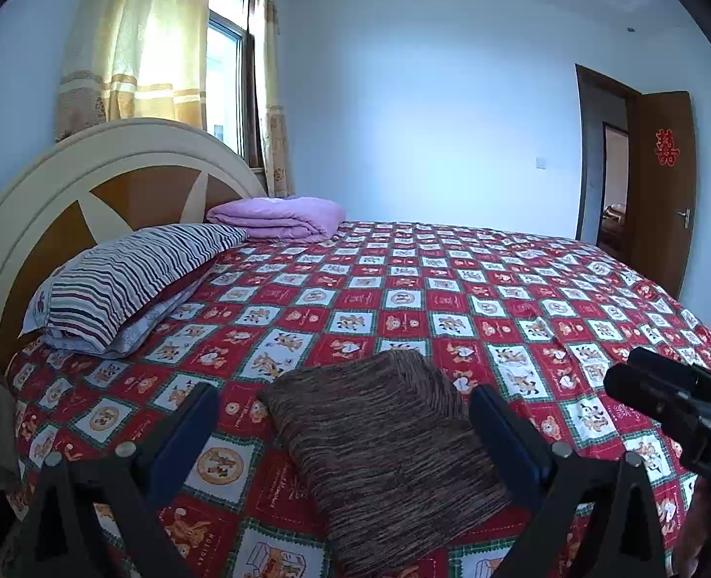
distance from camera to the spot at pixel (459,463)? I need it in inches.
9.2 inches.
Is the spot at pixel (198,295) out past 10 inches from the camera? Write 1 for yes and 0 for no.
1
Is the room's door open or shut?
The door is open, showing another doorway beyond it.
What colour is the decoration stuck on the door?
Red
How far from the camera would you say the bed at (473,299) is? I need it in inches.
24.9 inches.
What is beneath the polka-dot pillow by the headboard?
The pillow by the headboard has stripes rather than polka dots, and it rests on other bedding on the bed.
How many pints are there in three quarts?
Six pints
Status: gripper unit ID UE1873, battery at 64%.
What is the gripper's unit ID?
UE1873
